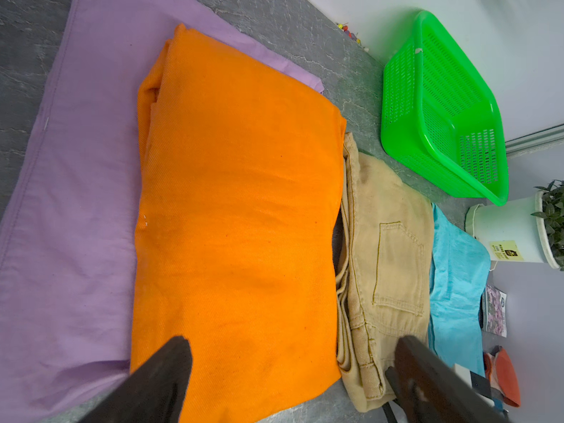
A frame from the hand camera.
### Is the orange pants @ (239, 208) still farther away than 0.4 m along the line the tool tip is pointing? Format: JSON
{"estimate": false}

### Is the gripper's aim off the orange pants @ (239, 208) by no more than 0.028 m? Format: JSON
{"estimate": false}

